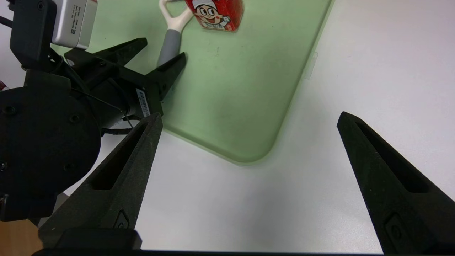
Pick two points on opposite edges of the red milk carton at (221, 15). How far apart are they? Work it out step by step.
True span ≈ 5.3 cm
Edges: (195, 15), (242, 15)
Span in the image = 242 - 195 = 47 px
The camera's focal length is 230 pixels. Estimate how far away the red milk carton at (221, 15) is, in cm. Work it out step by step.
Depth = focal length · true span / span in the image = 230 · 5.3 / 47 = 25.9 cm
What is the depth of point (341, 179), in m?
0.218
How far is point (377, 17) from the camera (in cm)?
22.8
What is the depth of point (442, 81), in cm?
20.4
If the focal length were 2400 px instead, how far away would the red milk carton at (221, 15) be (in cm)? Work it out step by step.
Depth = focal length · true span / span in the image = 2400 · 5.3 / 47 = 270.6 cm
